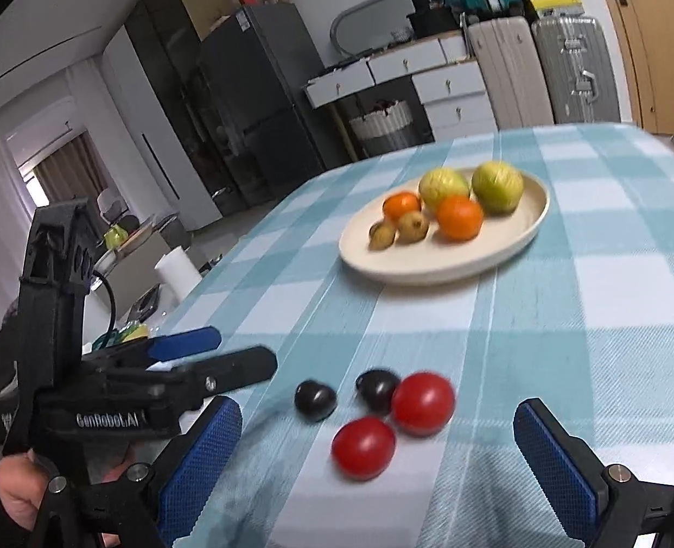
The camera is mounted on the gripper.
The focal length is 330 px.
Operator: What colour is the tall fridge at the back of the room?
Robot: Dark grey or black
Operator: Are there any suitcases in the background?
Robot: Yes, there are.
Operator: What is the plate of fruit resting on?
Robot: A table with a checked cloth
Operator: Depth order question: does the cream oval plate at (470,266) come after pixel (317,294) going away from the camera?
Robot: no
